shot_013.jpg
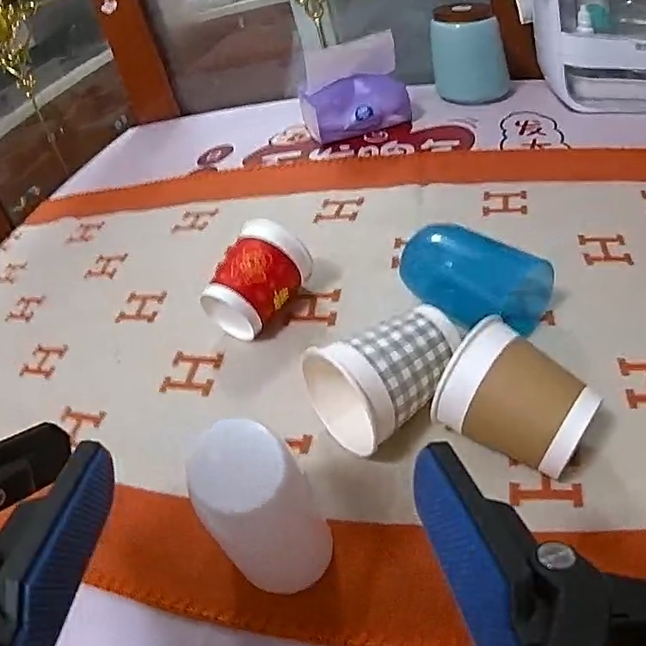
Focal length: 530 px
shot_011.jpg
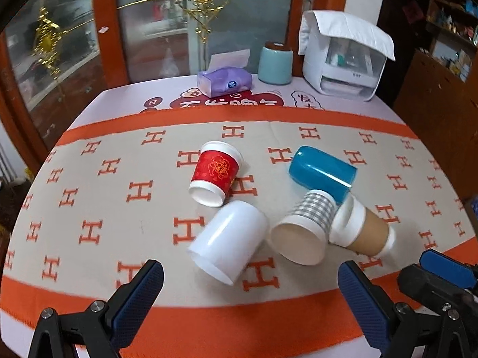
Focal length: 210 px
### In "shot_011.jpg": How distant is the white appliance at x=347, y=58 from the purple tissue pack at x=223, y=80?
Estimated: 15.6 inches.

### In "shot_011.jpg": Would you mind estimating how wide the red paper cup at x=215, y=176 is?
The red paper cup at x=215, y=176: about 2.3 inches.

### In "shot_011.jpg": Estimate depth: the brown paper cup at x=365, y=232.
Depth: 9.4 inches.

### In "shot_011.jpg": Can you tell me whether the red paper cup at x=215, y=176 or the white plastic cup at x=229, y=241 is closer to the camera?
Looks like the white plastic cup.

